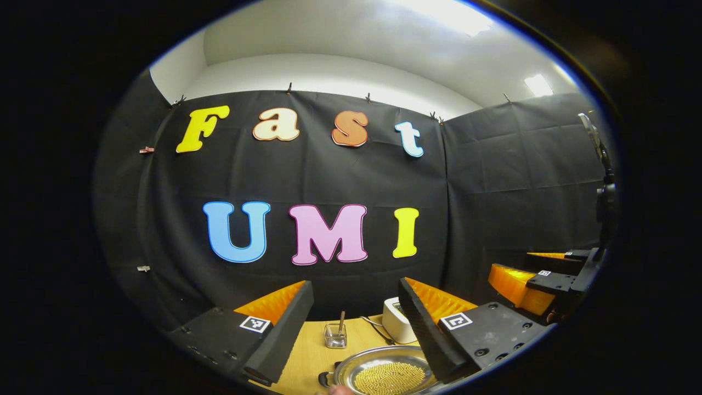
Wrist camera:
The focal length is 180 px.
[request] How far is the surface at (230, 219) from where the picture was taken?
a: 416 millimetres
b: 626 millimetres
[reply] b: 626 millimetres
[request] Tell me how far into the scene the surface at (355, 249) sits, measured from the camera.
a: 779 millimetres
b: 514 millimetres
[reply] a: 779 millimetres
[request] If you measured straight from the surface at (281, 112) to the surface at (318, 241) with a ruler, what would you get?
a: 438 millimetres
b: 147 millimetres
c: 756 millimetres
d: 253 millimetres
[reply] c: 756 millimetres
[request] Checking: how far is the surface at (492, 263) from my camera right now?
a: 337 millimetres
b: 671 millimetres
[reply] b: 671 millimetres
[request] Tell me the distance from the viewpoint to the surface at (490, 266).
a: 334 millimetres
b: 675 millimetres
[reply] b: 675 millimetres
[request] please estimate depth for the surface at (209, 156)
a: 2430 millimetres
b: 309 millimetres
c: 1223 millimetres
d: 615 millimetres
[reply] d: 615 millimetres
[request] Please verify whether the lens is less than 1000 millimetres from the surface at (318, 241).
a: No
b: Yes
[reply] b: Yes
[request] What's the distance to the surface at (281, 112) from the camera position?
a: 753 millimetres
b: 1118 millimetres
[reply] a: 753 millimetres
